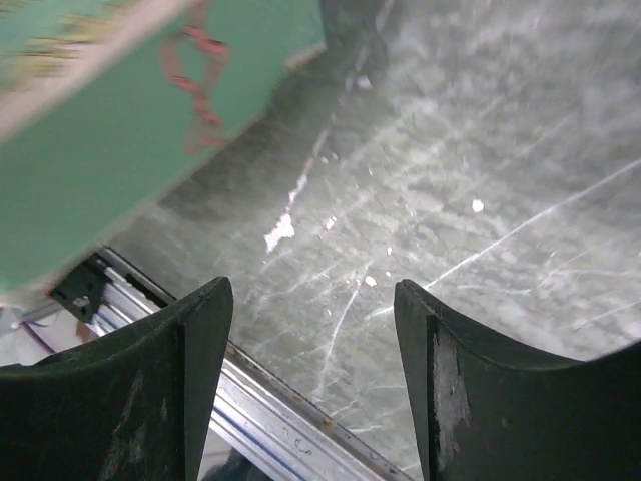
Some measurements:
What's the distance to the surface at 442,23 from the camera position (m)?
Around 0.24 m.
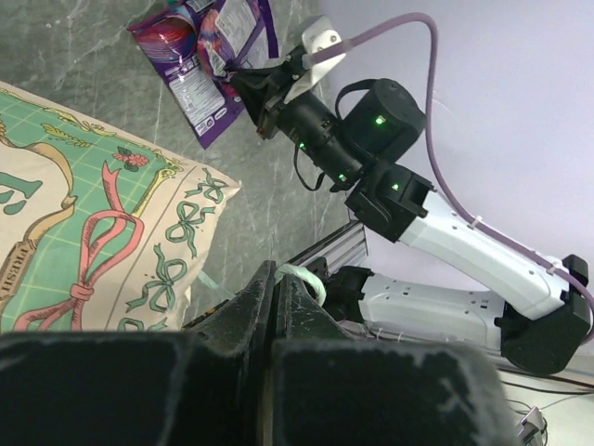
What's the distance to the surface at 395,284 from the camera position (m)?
Around 0.55 m.
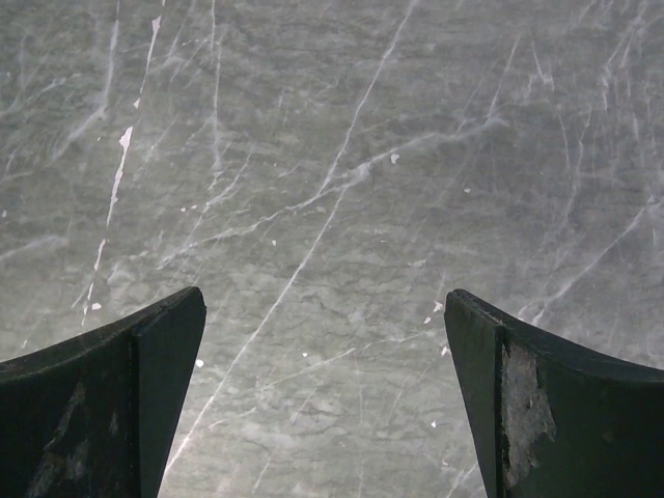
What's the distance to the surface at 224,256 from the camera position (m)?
Around 0.39 m.
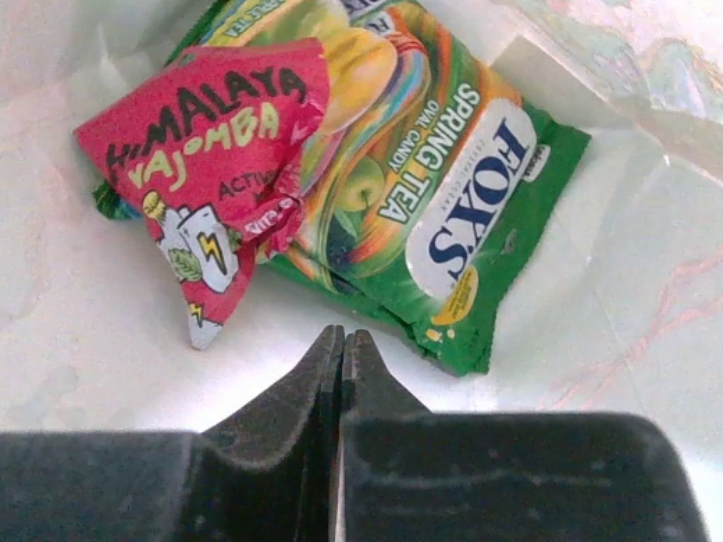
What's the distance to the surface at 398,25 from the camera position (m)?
Around 0.22 m.
